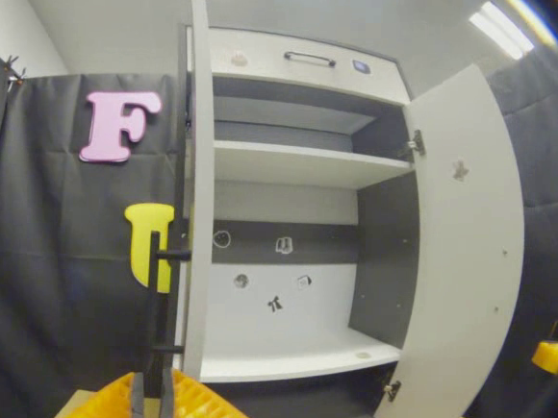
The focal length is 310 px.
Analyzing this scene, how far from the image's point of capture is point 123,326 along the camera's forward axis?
843 millimetres

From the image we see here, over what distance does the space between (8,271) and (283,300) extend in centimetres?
88.1

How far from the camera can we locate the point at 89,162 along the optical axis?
0.868 meters

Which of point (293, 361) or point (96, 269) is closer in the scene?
point (293, 361)

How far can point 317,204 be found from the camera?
85.4 cm

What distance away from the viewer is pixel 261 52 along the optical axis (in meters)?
0.543

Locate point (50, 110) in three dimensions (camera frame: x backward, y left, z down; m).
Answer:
(-0.831, 0.779, -0.436)

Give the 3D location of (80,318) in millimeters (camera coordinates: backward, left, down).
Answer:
(-782, 611, 417)

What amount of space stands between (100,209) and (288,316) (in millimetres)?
694

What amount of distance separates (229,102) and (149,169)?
0.427m

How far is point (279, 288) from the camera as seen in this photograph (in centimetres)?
79.6

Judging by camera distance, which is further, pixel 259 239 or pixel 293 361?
pixel 259 239

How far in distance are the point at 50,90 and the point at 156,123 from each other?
0.461m

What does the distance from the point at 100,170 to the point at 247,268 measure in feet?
1.985

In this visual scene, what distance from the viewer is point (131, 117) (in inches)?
36.85

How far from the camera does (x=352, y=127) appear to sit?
0.866m

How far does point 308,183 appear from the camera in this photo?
32.42 inches

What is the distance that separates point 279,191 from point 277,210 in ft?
0.186

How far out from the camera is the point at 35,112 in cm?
79.7

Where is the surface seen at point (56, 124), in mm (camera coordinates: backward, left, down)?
(-833, 745, -363)
